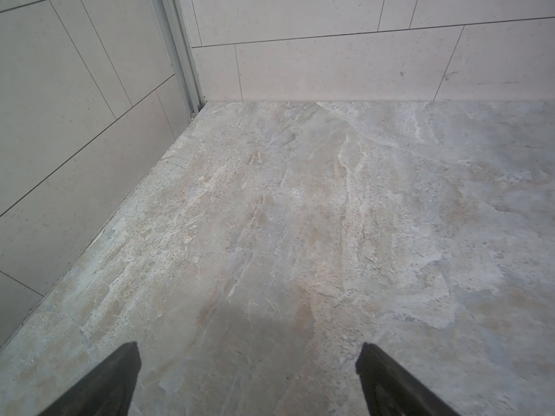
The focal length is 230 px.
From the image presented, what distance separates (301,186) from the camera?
0.247m

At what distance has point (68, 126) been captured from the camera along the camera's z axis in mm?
234

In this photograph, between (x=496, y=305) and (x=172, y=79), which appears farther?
(x=172, y=79)

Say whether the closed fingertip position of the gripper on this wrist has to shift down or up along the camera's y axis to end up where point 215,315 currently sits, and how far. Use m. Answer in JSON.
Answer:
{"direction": "down", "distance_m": 0.022}

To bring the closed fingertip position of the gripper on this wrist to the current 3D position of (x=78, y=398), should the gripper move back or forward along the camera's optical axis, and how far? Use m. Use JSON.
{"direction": "back", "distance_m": 0.038}

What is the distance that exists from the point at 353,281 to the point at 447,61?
300mm

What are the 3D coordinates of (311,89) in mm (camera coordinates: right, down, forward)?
(50, -170, 371)

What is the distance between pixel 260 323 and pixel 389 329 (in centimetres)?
8.4

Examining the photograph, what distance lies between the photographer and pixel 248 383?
14.0cm

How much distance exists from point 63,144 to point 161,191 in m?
0.109

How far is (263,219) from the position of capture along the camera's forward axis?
222mm

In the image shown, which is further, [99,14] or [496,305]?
[99,14]

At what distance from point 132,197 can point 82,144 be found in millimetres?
78

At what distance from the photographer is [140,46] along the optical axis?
0.313 meters

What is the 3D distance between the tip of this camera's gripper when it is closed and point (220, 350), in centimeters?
7.6

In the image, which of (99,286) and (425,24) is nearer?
(99,286)

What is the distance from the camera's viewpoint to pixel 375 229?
0.207m

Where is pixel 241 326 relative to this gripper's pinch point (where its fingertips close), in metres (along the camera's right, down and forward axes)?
(-0.016, 0.026, 0.069)

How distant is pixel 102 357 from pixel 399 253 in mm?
231

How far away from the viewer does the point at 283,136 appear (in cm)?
31.6

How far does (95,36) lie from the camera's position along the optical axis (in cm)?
25.4

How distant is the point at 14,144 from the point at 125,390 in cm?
24.9

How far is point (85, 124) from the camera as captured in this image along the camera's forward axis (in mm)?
250

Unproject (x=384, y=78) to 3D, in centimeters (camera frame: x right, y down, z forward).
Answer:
(14.4, -16.5, 33.9)

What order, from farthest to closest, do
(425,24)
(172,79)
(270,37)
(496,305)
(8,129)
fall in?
(172,79), (270,37), (425,24), (8,129), (496,305)

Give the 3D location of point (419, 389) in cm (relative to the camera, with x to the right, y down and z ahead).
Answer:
(4.1, 5.0, 7.2)

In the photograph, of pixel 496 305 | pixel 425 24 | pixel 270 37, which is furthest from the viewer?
pixel 270 37
